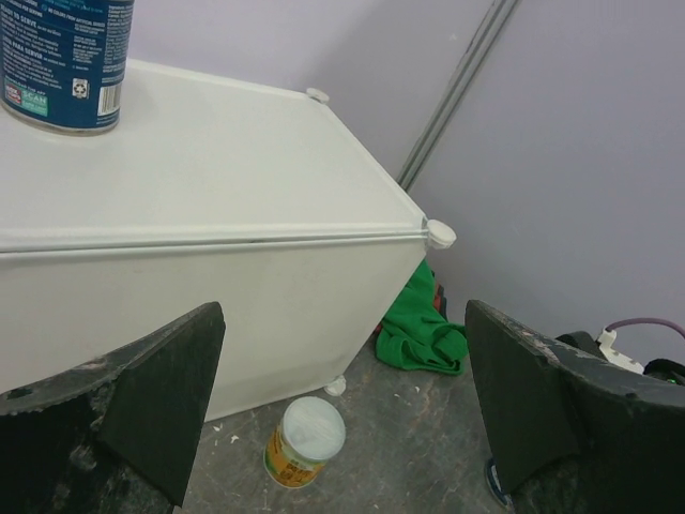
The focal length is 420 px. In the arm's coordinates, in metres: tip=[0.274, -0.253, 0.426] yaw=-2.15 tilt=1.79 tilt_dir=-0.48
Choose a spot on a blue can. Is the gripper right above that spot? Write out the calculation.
Blue can: pixel (65, 47)
Going straight down, the gripper lands at: (259, 453)
Error right in the picture ~ -0.198 m
Error up in the picture ~ 0.213 m
Picture right, in the arm's axes = (cos(yaw), sin(yaw)) = (cos(-2.15), sin(-2.15)) = (-0.547, -0.837)
Picture up, in the arm's axes = (-sin(yaw), cos(yaw)) = (0.837, -0.547)
Move = error right * picture right + error up * picture up = -0.198 * (-0.547, -0.837) + 0.213 * (0.837, -0.547) = (0.287, 0.049) m
New position = tip + move = (0.274, -0.253) + (0.287, 0.049) = (0.561, -0.204) m
Length of the move = sqrt(0.287**2 + 0.049**2) = 0.291 m
Lined up (within 0.02 m)? 0.291 >= 0.02, so no
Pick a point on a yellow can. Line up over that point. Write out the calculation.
Yellow can: pixel (307, 438)
Going straight down, the gripper lands at: (259, 453)
Error right in the picture ~ 0.093 m
Error up in the picture ~ 0.145 m
Picture right, in the arm's axes = (cos(yaw), sin(yaw)) = (cos(-2.15), sin(-2.15)) = (-0.547, -0.837)
Picture up, in the arm's axes = (-sin(yaw), cos(yaw)) = (0.837, -0.547)
Move = error right * picture right + error up * picture up = 0.093 * (-0.547, -0.837) + 0.145 * (0.837, -0.547) = (0.070, -0.157) m
New position = tip + move = (0.274, -0.253) + (0.070, -0.157) = (0.344, -0.410) m
Length of the move = sqrt(0.070**2 + (-0.157)**2) = 0.172 m
Lined up to begin with (within 0.02 m)? 0.172 >= 0.02, so no
